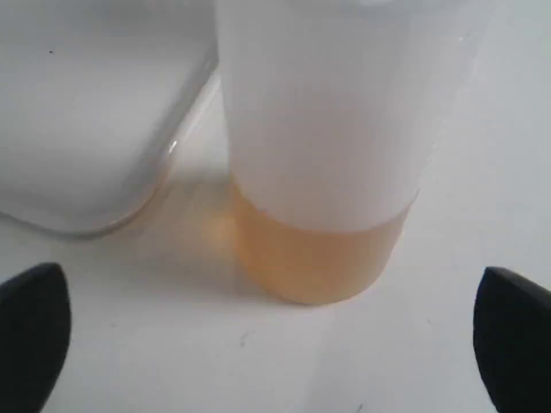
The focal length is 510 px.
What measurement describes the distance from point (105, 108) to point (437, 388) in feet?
0.686

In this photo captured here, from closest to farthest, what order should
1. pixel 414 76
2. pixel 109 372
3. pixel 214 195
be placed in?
pixel 414 76, pixel 109 372, pixel 214 195

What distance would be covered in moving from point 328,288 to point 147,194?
0.099 metres

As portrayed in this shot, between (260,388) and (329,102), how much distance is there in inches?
4.76

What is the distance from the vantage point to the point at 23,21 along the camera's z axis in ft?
1.015

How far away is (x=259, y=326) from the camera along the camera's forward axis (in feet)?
0.690

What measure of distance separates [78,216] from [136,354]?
0.236 feet

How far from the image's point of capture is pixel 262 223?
0.571 feet

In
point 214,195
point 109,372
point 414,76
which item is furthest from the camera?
point 214,195

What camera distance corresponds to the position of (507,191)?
0.259 m

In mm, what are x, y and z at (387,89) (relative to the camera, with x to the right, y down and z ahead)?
(26, -28, 121)

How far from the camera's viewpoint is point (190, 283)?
0.719 feet

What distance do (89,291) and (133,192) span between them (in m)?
0.052

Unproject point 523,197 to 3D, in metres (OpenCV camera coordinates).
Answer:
(0.123, -0.004, 0.258)

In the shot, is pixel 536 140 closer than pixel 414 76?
No

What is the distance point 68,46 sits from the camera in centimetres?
29.9

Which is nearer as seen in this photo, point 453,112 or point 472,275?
point 472,275

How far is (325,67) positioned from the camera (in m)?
0.115

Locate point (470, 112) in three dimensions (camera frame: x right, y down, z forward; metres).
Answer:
(0.110, -0.053, 0.290)

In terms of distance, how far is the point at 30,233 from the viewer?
0.747 feet

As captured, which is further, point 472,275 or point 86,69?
point 86,69

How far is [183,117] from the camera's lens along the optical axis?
0.897 feet

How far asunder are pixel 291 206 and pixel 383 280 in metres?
0.089
